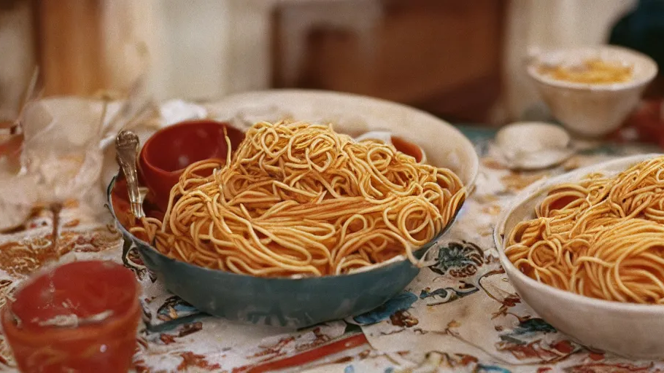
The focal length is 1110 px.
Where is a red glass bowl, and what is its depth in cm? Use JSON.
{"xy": [181, 153], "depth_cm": 108.8}
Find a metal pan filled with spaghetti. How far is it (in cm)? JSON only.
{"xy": [299, 222], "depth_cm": 92.8}
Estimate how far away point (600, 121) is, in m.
1.261
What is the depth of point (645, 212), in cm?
94.7
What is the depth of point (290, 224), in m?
0.926
